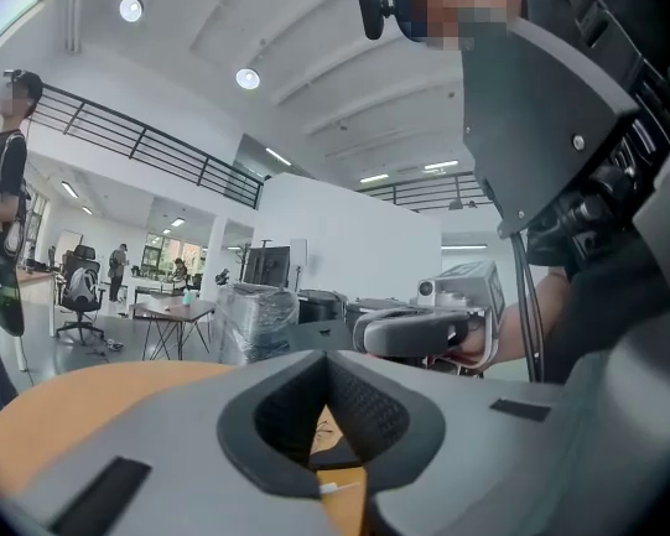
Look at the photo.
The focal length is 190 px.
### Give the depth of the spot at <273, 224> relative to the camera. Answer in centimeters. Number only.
484.3

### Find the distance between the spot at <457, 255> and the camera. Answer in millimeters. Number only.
5063

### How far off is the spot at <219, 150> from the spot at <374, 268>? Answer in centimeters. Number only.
550.1

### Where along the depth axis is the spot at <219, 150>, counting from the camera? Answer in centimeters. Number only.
434.6

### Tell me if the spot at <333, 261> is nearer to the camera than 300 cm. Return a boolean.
False

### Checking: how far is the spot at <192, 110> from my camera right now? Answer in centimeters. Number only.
334.5

